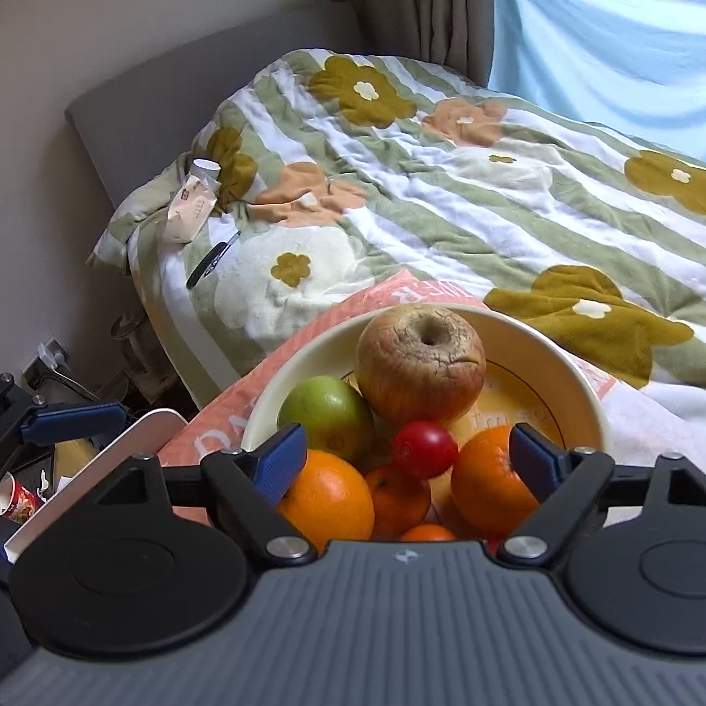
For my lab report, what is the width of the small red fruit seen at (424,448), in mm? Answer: 29 mm
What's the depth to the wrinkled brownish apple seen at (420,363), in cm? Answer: 19.5 cm
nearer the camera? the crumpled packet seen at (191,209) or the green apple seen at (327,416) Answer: the green apple
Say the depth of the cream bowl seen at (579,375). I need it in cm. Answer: 21.3 cm
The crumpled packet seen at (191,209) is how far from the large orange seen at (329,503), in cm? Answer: 82.0 cm
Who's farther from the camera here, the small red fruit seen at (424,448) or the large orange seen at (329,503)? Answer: the small red fruit
